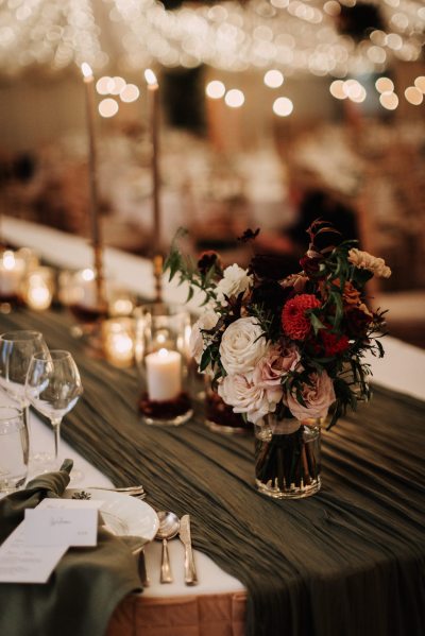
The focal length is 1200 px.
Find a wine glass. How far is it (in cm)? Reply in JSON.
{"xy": [54, 391], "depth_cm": 179.3}
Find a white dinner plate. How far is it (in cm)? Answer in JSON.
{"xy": [121, 512], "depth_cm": 168.6}
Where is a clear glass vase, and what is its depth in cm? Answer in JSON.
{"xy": [288, 457], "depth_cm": 175.1}
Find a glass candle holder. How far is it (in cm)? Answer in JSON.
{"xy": [163, 363], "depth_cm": 207.4}
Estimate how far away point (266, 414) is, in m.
1.708
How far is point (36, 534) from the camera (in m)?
1.571
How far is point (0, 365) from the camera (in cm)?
194.0
